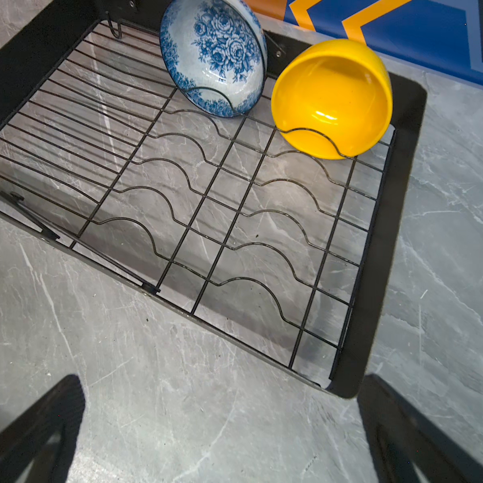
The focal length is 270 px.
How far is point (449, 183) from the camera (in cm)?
31.0
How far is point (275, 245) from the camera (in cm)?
27.7
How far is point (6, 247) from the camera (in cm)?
27.6
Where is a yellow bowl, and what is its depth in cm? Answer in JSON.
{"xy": [332, 93], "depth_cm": 28.0}
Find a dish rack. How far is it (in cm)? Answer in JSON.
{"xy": [249, 232], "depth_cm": 28.1}
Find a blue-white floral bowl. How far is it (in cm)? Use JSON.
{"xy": [211, 36], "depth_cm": 30.1}
